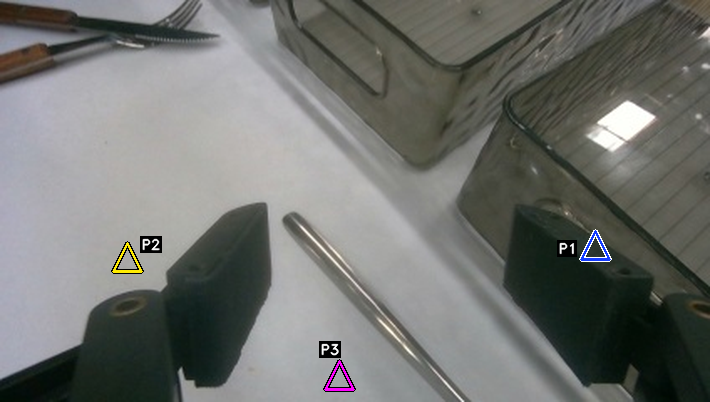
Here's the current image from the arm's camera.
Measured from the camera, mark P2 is 18.5 cm away.
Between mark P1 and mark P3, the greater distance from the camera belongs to mark P3.
